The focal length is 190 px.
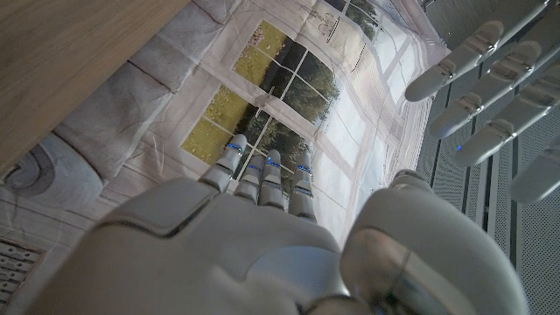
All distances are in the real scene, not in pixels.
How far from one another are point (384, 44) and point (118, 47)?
2.272 feet

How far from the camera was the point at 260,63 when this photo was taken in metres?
0.447

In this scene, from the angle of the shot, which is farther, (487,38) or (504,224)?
(504,224)

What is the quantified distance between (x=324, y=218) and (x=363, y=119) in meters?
0.322

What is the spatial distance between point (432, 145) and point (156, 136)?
1849 mm

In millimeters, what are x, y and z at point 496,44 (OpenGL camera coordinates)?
(149, 78, -136)

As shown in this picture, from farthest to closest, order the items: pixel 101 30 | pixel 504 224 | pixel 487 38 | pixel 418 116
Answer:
pixel 504 224 → pixel 418 116 → pixel 101 30 → pixel 487 38

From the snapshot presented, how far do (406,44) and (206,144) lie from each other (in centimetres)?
75.8

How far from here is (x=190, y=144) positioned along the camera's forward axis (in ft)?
1.266

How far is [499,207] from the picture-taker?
1076 millimetres

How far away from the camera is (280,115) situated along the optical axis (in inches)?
17.43

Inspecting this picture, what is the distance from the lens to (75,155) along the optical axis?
1.043 ft

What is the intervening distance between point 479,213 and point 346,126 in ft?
3.864

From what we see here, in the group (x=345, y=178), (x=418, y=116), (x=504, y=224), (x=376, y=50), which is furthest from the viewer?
(x=504, y=224)

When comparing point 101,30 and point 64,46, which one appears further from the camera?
point 101,30

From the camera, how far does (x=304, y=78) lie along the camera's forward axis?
468 millimetres

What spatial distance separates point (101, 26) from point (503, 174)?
1.791 meters

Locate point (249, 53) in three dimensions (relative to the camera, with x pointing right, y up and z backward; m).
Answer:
(-0.077, 0.234, -0.444)

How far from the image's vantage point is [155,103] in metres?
0.370

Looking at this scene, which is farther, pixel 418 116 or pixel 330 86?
pixel 418 116

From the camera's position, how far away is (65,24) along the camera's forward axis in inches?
8.69

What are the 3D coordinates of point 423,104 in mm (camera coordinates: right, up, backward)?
(576, 229, -803)

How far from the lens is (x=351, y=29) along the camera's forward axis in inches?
21.46
